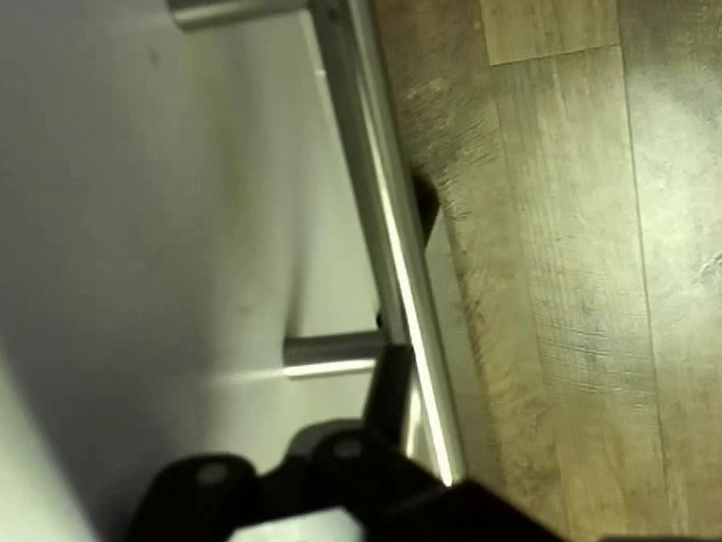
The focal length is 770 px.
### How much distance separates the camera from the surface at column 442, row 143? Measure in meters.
That's 0.925 m.

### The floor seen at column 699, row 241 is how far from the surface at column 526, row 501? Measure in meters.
My estimate is 0.465 m.

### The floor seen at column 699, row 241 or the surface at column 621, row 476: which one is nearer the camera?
the floor seen at column 699, row 241

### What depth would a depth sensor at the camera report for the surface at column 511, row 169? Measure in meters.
That's 0.920 m.

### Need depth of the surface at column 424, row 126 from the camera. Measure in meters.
0.921 m.

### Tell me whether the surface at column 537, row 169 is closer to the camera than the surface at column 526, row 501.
yep

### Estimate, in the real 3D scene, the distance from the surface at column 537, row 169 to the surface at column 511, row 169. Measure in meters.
Around 0.032 m.

